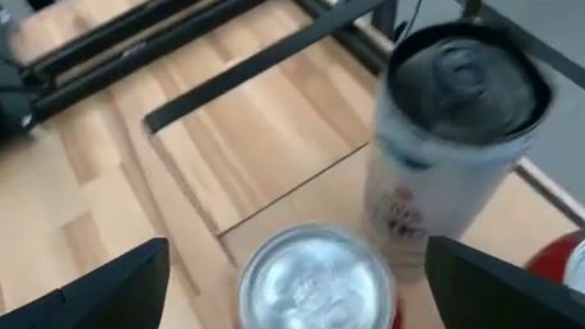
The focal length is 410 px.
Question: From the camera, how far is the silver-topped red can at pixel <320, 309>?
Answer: It's roughly 0.143 m from the lens.

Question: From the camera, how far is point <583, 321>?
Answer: It's roughly 0.064 m from the lens.

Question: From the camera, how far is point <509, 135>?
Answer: It's roughly 0.136 m from the lens.

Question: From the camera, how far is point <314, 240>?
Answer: It's roughly 0.156 m from the lens.

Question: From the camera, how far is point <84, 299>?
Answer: It's roughly 0.067 m from the lens.

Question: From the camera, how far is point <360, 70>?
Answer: It's roughly 0.418 m from the lens.

